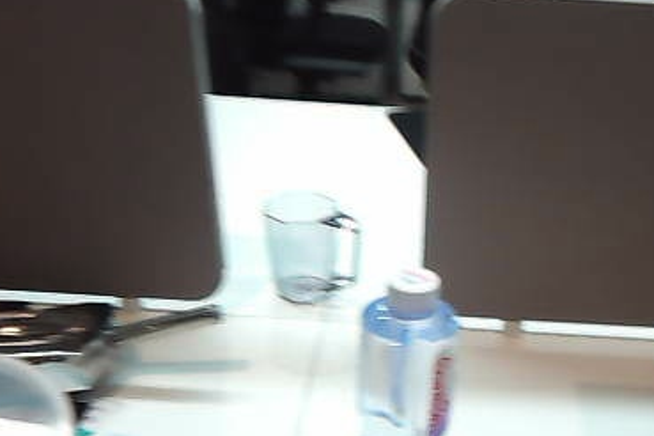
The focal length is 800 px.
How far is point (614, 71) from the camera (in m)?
0.70
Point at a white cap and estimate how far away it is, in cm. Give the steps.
Position in the image: (415, 286)
Edges: (389, 293), (440, 293)
Span in pixels = 440 - 389 = 51 px
True span ≈ 3.1 cm
Distance = focal length · true span / span in pixels = 800 · 3.1 / 51 = 48.6 cm
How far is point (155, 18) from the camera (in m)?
0.67
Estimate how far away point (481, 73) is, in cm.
70.2
